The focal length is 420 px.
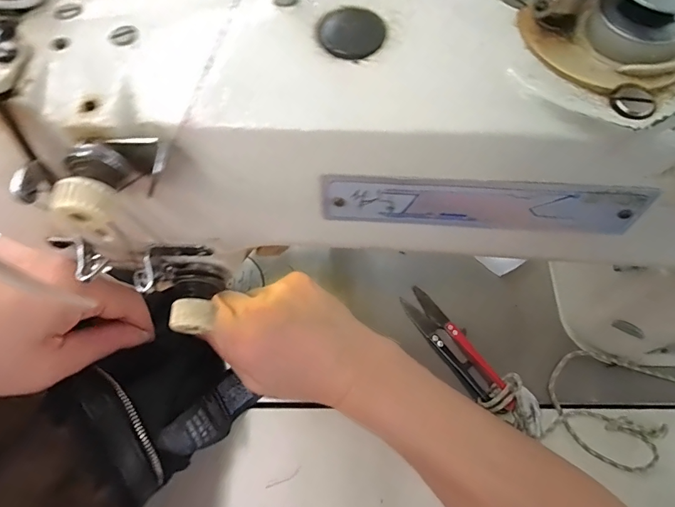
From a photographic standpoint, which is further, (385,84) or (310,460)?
(310,460)

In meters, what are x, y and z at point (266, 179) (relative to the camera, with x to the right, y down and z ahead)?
(-0.023, -0.024, 0.138)

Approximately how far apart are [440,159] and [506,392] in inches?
8.30

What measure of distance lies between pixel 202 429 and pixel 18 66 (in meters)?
0.206

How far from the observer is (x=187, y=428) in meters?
0.248

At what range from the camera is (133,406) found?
0.229 meters

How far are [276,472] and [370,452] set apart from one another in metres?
0.064

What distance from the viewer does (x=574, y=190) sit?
0.130 meters

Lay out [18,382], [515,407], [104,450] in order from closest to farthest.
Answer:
[18,382]
[104,450]
[515,407]

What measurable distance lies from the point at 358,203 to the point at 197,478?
0.238 meters

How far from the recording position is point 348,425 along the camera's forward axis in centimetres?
28.2

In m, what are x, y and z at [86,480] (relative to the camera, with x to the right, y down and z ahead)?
(-0.118, 0.107, 0.200)

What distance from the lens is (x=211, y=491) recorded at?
0.275 metres

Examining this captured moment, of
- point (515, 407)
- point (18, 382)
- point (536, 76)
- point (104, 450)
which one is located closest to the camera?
point (536, 76)

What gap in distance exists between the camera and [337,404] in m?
0.256

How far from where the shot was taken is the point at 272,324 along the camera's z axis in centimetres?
25.7

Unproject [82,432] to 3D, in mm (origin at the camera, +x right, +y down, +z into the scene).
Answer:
(-126, 88, 210)

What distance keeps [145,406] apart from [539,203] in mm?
222

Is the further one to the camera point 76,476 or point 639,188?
point 76,476

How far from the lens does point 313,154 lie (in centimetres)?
12.8

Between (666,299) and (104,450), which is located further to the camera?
(666,299)

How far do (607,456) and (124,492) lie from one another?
0.288m

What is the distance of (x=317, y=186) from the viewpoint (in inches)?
5.39
